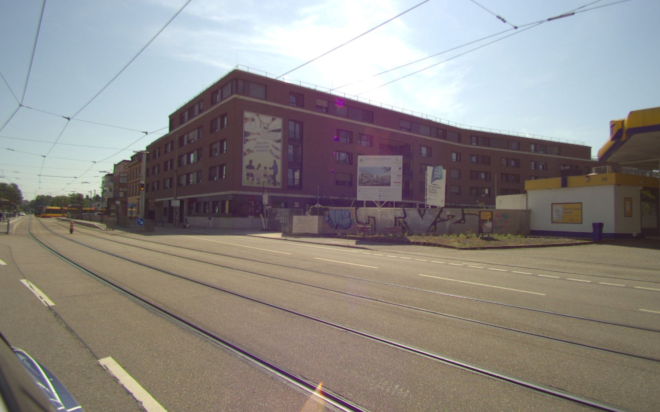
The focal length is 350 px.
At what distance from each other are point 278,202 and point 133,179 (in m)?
54.2

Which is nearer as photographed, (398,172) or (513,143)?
(398,172)

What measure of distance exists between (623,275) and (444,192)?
92.9 feet

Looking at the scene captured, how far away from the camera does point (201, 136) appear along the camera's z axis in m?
46.8

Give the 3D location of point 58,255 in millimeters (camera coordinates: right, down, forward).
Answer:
(-9754, 1705, 12517)

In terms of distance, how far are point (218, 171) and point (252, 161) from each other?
187 inches

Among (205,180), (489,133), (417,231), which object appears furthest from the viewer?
(489,133)

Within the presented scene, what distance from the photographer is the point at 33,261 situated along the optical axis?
35.2 ft

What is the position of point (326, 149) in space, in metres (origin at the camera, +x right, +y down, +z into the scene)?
(-0.47, -7.26, 46.22)

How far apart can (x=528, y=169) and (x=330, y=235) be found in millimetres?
60235

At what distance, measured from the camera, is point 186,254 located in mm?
13351

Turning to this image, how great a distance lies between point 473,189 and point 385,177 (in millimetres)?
48489

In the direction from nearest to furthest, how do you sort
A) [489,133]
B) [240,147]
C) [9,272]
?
[9,272] < [240,147] < [489,133]

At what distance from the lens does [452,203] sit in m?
61.6

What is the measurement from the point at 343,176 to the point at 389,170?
80.0ft

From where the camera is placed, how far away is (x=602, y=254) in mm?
15064

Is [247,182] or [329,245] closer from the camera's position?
[329,245]

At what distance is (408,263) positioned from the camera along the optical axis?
40.3ft

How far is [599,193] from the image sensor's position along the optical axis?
65.0 ft

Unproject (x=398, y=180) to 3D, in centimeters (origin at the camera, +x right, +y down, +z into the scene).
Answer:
(456, -166, 2361)

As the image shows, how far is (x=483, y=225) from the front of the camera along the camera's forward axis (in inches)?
923

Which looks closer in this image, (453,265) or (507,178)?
(453,265)

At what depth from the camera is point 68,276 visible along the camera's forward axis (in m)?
8.14
